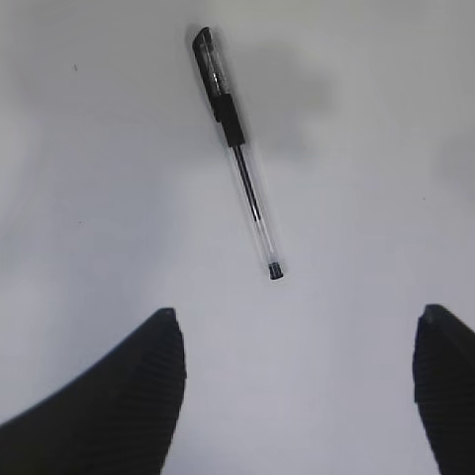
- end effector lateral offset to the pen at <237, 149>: Left: 3 centimeters.
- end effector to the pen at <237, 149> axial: 18 centimeters.
